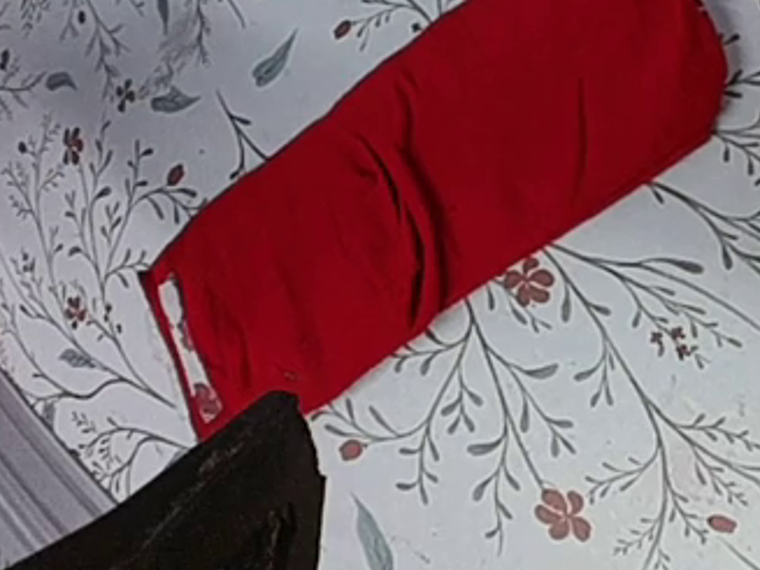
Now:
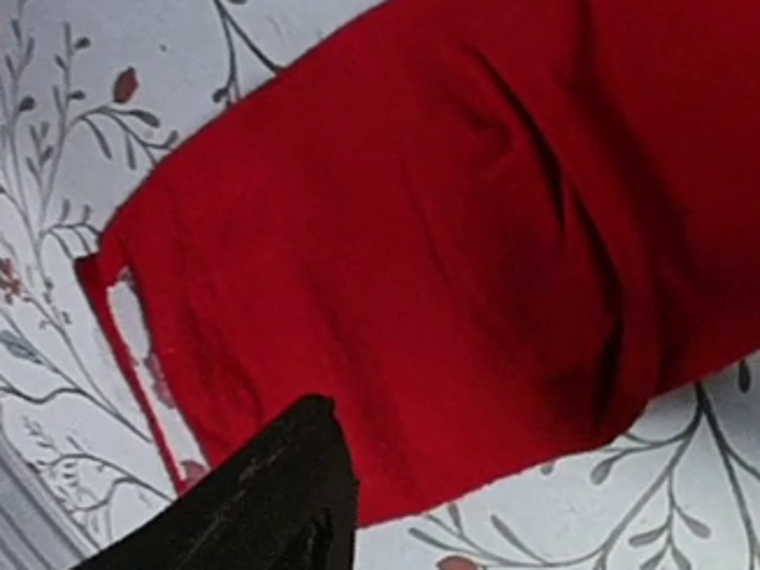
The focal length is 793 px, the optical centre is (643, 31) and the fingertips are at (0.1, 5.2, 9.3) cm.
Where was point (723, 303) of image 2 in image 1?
[468, 255]
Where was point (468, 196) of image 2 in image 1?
[357, 210]
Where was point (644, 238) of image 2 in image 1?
[434, 222]
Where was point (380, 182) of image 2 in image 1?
[315, 208]
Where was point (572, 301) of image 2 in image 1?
[402, 256]
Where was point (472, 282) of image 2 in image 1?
[358, 254]
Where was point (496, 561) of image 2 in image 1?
[371, 439]
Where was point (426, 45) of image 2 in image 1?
[339, 137]
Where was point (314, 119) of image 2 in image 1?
[284, 181]
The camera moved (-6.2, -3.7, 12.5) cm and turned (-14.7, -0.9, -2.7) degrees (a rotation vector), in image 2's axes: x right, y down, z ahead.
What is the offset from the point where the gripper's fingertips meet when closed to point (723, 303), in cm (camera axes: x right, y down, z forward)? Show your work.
Match in image 1: (468, 255)
Lens distortion: small
With the camera's turn undone = (468, 255) rotated by (14.7, 0.9, 2.7) degrees = (482, 38)
Shift in y = 38 - 303 = -265 px
Pixels from centre = 38 - 31 = 7 px
Depth = (focal length * move down - pixels from centre * move ahead) / shift = (793 * (-3.7) - 7 * 12.5) / (-265) = (-2934.1 - 87.5) / (-265) = -3021.6 / (-265) = 11.4 cm
Right of the camera: about 1.2 cm
Down from the camera: about 4.1 cm
From the fingertips = (right, down, depth) - fingertips = (1.2, 4.1, 11.4) - (0.1, 5.2, 9.3) = (1.1, -1.1, 2.1) cm
Is that point where the fingertips would close? no
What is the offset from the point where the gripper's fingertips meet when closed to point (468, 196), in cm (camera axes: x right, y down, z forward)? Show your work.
Match in image 1: (357, 210)
Lens distortion: noticeable, but triangulation still works here
With the camera's turn undone = (357, 210) rotated by (14.7, 0.9, 2.7) degrees = (374, -10)
Shift in y = -10 - 196 = -206 px
Pixels from centre = -10 - 31 = -41 px
Depth = (focal length * move down - pixels from centre * move ahead) / shift = (793 * (-3.7) - (-41) * 12.5) / (-206) = (-2934.1 - (-512.5)) / (-206) = -2421.6 / (-206) = 11.8 cm
Right of the camera = (x - centre x) * depth / focal length = (468 - 643) * 11.8 / 793 = -2.6 cm
Down from the camera = (y - centre y) * depth / focal length = (196 - 31) * 11.8 / 793 = 2.5 cm
From the fingertips = (right, down, depth) - fingertips = (-2.6, 2.5, 11.8) - (0.1, 5.2, 9.3) = (-2.7, -2.7, 2.5) cm
Is that point where the fingertips would close? no
